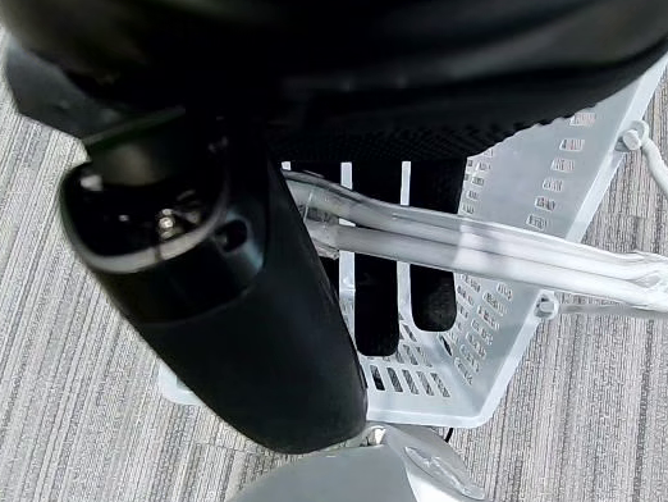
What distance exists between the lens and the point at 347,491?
0.183 meters

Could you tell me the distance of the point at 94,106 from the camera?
0.054 m

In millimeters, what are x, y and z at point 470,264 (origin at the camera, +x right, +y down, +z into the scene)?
(35, 3, 97)

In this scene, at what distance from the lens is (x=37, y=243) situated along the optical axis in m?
0.694

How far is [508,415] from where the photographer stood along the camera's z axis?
57.7cm

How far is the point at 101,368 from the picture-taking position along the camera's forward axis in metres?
0.634

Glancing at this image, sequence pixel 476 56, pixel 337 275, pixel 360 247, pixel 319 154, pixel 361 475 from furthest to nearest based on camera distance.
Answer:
1. pixel 361 475
2. pixel 337 275
3. pixel 360 247
4. pixel 319 154
5. pixel 476 56

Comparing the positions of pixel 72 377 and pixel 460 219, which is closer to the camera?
pixel 460 219

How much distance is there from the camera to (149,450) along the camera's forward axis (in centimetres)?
59.6

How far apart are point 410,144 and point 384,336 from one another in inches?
3.19

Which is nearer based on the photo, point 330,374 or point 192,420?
point 330,374

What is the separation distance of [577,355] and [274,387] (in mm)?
679

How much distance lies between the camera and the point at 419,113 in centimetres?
5.6

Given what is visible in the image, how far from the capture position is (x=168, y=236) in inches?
2.03

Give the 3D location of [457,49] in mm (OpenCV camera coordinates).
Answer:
(15, -24, 48)

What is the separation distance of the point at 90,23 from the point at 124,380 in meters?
0.701

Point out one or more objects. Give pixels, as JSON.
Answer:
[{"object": "basket", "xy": [541, 210]}]

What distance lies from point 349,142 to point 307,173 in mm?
35
